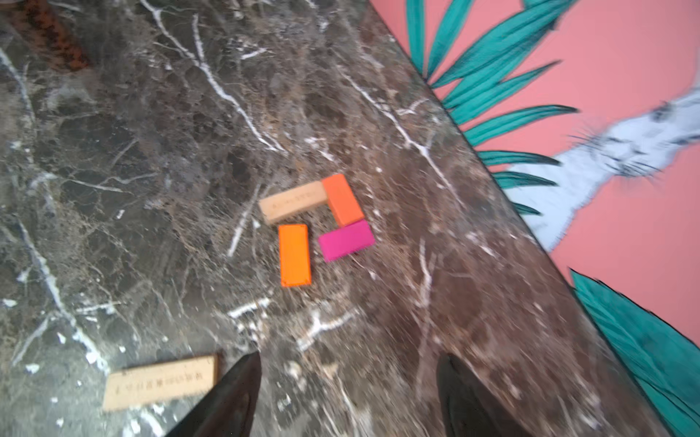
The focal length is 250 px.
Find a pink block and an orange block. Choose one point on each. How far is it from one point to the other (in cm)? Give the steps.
Pink block: at (353, 237), depth ≈ 27.9 cm
Orange block: at (343, 204), depth ≈ 29.0 cm
Offset across the image ≈ 3.8 cm
Depth offset = 29.0 - 27.9 = 1.1 cm
Total distance = √(offset across the image² + depth offset²) = √(3.8² + 1.1²) = 4.0 cm
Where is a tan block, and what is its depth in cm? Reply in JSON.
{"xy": [147, 384], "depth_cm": 19.4}
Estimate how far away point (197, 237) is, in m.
0.251
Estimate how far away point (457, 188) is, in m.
0.361
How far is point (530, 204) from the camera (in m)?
0.391
